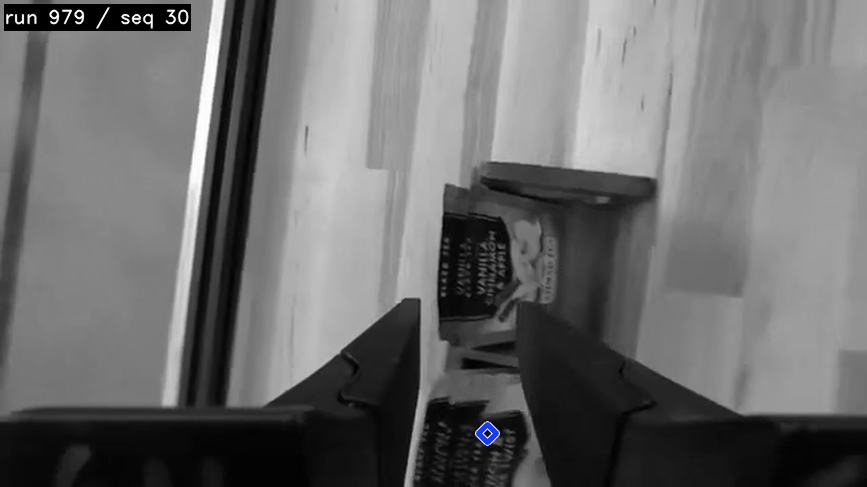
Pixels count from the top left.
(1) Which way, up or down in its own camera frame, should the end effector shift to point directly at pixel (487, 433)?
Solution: down
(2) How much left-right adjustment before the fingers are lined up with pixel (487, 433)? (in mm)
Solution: 10 right
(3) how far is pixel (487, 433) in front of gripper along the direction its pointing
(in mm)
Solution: 45
